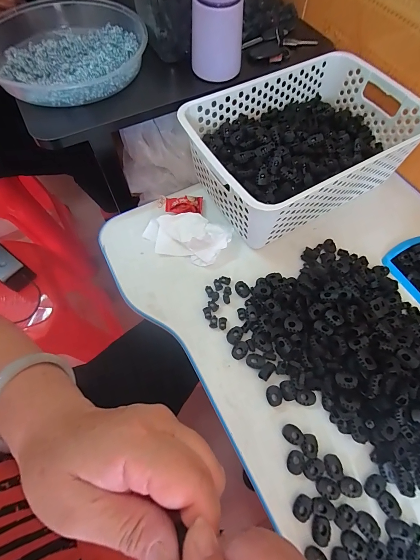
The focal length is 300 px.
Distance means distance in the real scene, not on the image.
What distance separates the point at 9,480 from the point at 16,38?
620 mm

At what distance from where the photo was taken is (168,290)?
397 mm

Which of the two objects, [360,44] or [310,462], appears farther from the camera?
[360,44]

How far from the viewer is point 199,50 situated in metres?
0.41

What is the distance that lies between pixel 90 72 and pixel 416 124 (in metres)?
0.47

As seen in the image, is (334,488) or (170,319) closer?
(334,488)

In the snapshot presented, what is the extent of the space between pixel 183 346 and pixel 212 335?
3.7 centimetres

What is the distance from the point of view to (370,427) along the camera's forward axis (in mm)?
306

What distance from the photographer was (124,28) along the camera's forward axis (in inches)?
18.91

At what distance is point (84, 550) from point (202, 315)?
23.2 centimetres

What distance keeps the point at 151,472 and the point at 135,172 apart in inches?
18.52

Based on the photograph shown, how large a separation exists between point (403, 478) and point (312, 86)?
1.827ft

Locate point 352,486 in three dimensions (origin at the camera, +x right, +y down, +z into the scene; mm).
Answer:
(143, 205, 296)

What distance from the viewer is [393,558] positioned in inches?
10.74

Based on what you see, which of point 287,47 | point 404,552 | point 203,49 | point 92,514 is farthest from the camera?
point 287,47

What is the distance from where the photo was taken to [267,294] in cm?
37.4

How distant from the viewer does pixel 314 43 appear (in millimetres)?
496

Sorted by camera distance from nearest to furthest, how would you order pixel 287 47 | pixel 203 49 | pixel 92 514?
pixel 92 514 < pixel 203 49 < pixel 287 47

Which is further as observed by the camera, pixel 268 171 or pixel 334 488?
pixel 268 171

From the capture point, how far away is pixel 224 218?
0.45 metres

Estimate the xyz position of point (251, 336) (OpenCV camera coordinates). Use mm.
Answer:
(52, 69, 364)

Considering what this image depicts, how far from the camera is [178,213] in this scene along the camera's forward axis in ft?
1.44

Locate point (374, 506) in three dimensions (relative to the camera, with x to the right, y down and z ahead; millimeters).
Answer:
(163, 223, 293)
